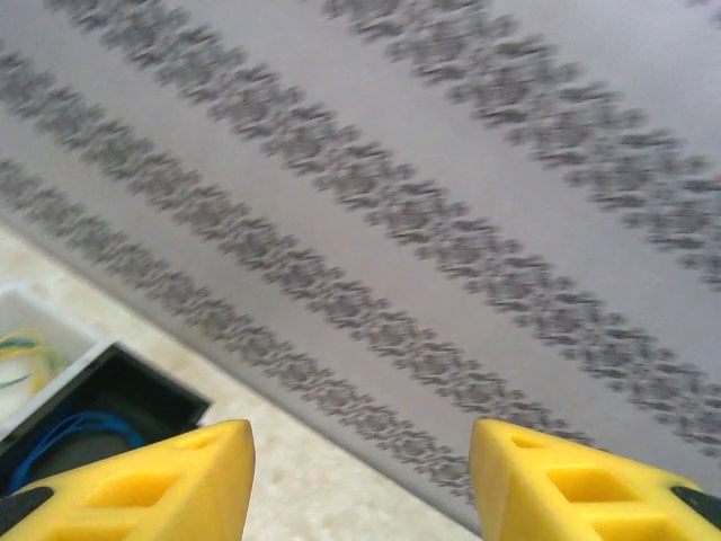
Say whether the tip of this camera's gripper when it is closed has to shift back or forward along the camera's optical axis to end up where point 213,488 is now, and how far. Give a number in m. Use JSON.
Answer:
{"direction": "back", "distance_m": 0.023}

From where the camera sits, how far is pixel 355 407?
22.20 inches

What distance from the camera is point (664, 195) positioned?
0.348 metres

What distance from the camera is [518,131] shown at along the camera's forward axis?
35.5 cm

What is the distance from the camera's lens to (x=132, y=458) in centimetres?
7.3

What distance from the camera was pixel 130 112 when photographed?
443 millimetres

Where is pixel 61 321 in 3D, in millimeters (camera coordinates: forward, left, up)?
(449, 306, -48)

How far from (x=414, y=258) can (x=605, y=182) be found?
17.7 cm

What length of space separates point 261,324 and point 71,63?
1.091ft

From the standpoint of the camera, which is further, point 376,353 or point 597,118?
point 376,353

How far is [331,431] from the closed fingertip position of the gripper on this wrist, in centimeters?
53.4

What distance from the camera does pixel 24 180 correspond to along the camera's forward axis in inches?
20.78

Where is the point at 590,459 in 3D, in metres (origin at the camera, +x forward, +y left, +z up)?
(0.072, -0.038, -0.030)

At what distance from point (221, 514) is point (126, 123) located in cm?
47.7

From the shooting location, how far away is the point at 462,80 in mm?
348

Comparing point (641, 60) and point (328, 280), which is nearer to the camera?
point (641, 60)

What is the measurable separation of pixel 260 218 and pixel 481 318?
0.820 ft

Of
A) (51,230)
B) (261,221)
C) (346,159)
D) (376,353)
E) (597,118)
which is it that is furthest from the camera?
(51,230)

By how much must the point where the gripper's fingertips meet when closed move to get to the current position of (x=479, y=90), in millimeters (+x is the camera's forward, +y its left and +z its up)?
(255, -93, 181)

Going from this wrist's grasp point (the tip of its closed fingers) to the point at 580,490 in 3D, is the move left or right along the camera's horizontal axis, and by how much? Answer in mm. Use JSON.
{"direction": "right", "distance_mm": 36}

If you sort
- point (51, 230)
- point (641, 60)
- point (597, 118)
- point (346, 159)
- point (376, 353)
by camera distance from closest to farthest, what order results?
1. point (641, 60)
2. point (597, 118)
3. point (346, 159)
4. point (376, 353)
5. point (51, 230)

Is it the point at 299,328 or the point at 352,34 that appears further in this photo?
the point at 299,328

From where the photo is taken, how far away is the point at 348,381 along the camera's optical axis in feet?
1.788

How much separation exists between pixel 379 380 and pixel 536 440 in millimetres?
461

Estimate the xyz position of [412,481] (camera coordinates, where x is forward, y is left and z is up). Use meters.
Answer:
(0.602, -0.071, -0.282)

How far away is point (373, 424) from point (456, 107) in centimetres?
39.5

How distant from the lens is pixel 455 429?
536 mm
